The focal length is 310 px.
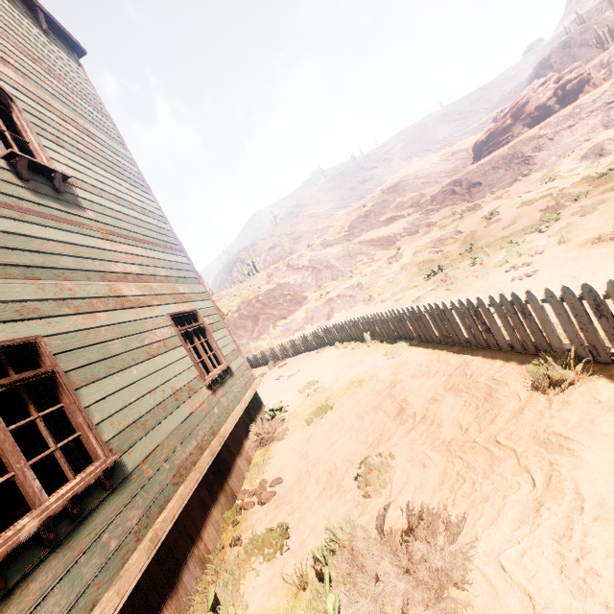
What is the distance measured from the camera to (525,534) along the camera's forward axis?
2301 mm

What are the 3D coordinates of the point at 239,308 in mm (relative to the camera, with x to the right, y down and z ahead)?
(-6592, 140, 29922)

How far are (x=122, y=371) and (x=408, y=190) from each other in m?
50.7

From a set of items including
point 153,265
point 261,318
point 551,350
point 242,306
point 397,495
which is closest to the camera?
point 397,495

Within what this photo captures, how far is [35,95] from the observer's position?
5.41 m

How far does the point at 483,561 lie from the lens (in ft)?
7.49

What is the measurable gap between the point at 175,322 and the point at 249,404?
2.82 meters

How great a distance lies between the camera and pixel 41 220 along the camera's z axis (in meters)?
4.02

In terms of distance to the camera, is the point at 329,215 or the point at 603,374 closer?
the point at 603,374

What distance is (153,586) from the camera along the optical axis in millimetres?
3080

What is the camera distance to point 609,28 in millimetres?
41344

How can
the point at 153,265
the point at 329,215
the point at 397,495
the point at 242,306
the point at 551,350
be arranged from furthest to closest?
the point at 329,215 > the point at 242,306 > the point at 153,265 > the point at 551,350 > the point at 397,495

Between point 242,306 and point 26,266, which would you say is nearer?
point 26,266

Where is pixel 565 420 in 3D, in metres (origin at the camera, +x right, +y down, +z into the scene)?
(2.65, 1.17, 3.15)

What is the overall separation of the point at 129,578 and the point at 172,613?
87 centimetres

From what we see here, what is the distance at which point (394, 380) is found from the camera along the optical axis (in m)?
6.35

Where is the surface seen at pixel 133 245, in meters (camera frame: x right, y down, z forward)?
(-3.34, -1.20, 5.93)

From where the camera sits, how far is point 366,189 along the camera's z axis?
242 ft

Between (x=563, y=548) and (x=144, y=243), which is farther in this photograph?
(x=144, y=243)

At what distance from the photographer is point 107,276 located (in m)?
4.73

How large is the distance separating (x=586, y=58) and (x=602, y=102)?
3884 cm

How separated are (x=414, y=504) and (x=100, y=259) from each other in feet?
17.5

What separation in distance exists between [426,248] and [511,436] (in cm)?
2010
